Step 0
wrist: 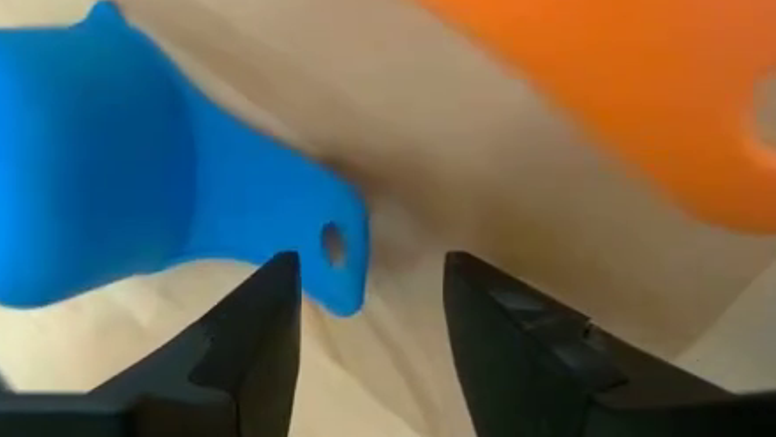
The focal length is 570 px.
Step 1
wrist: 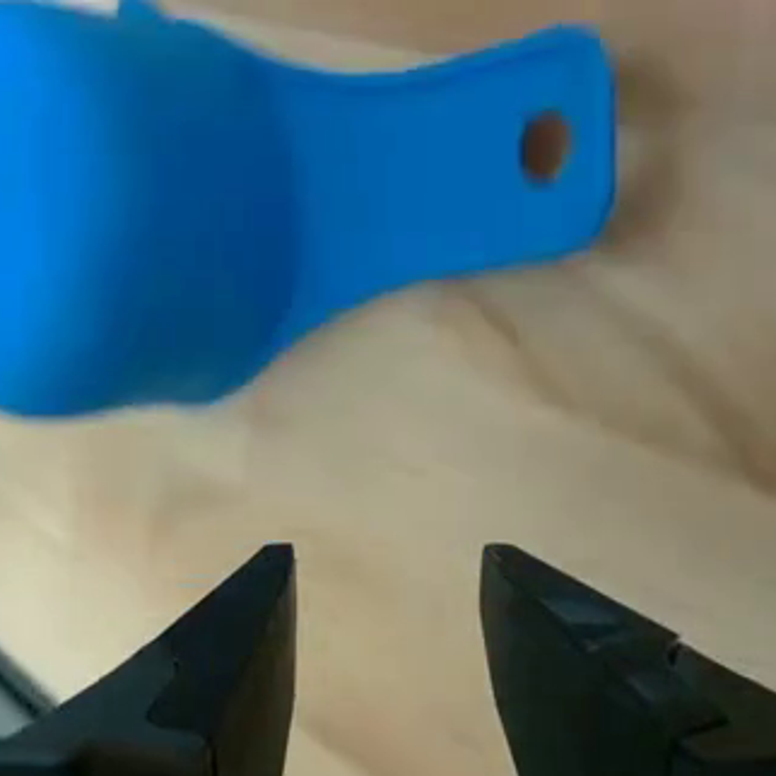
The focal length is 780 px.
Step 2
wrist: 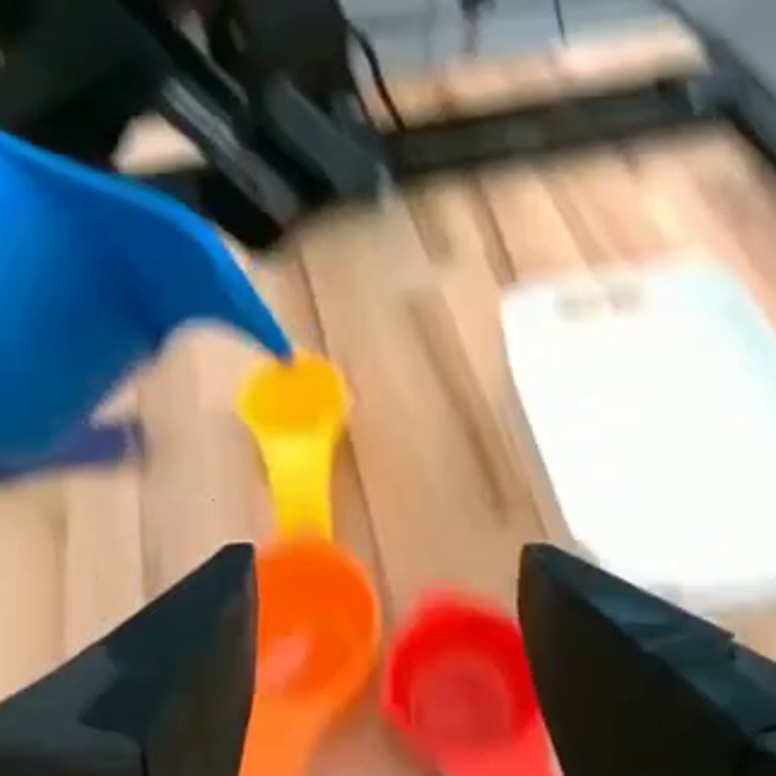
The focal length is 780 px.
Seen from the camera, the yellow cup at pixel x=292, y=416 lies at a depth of fifty centimetres.
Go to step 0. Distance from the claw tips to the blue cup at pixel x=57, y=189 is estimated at seven centimetres.
